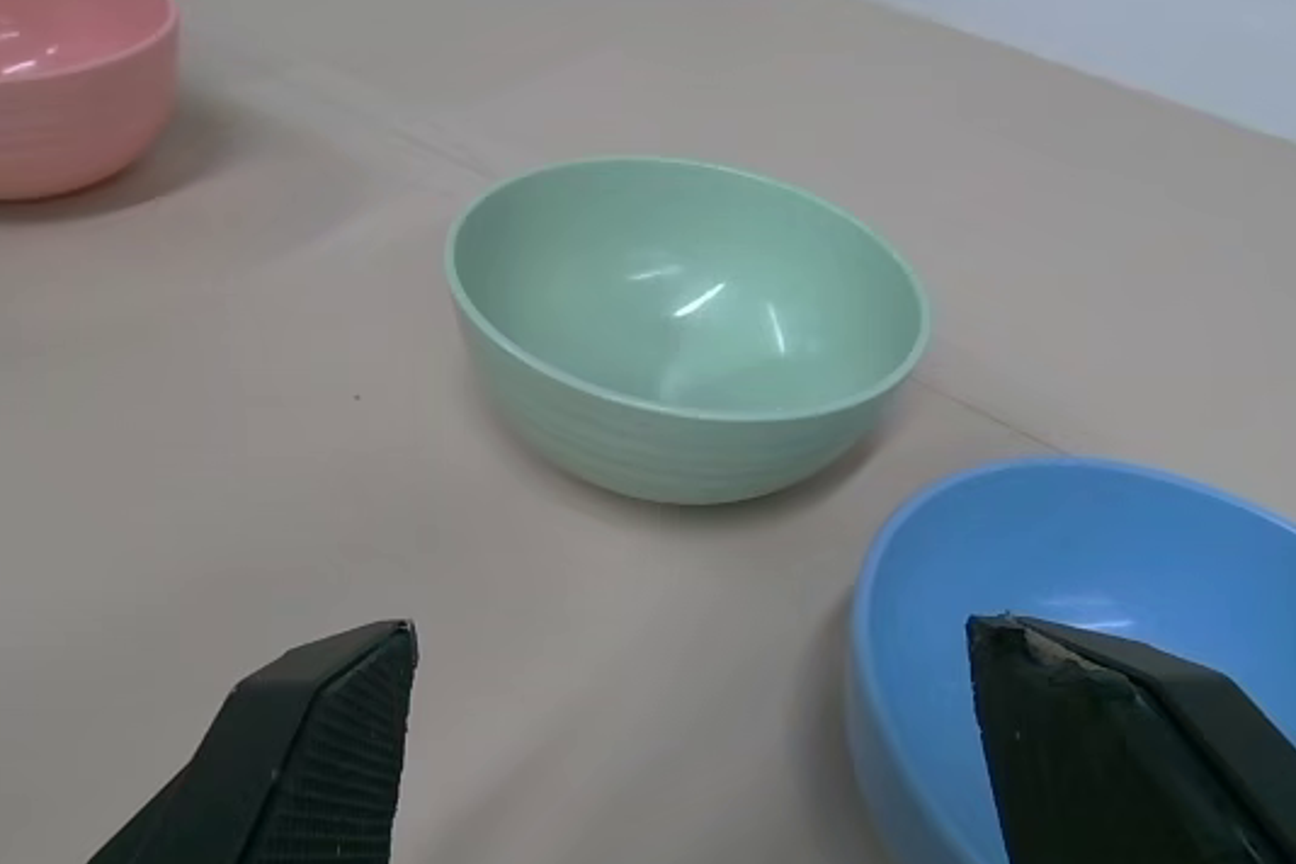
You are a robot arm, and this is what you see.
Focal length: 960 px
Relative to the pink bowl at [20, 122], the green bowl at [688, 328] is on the right in the image.
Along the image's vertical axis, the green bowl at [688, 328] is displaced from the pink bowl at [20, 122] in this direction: down.
